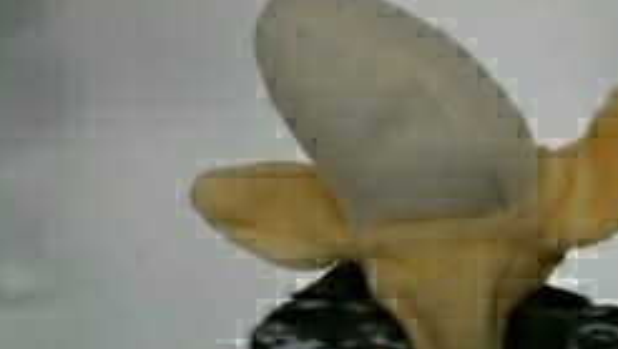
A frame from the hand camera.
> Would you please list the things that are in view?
I can see a yellow-orange object with ear-like parts, a grey oval shape, some dark patterned material and a pale background.
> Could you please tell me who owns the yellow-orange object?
I'm sorry, but I can't tell who owns it from a photo.
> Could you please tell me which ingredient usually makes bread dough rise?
Yeast, usually.
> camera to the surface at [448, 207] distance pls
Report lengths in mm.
170 millimeters
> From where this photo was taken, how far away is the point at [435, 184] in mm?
169 millimeters
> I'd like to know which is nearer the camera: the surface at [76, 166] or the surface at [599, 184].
the surface at [599, 184]
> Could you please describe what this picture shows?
The picture is a blurry close-up of a soft-looking yellow-orange object with rounded, ear-like parts and a large grey oval shape, next to dark patterned material on a pale background.
